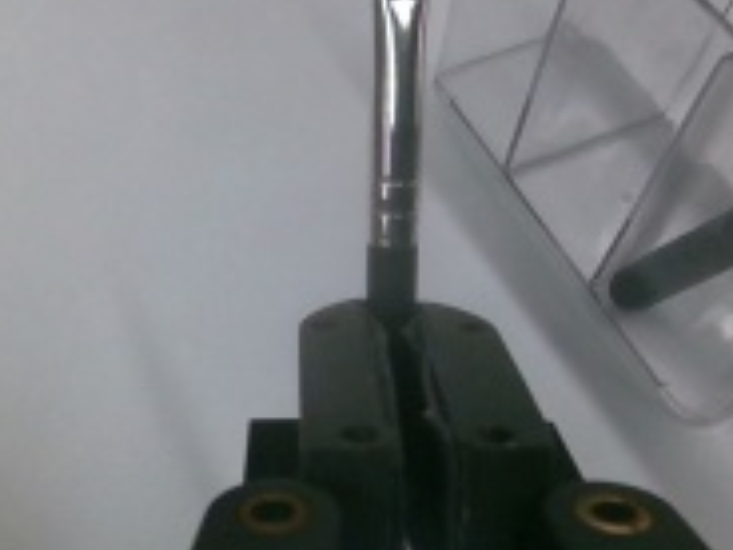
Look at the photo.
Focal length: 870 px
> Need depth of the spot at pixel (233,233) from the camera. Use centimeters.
22.6
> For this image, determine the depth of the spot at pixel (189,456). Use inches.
7.6
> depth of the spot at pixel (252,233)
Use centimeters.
22.6
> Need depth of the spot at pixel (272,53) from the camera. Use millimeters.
262
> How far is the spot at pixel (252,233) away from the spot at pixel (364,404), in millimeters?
149
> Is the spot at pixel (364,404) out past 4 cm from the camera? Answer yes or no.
yes
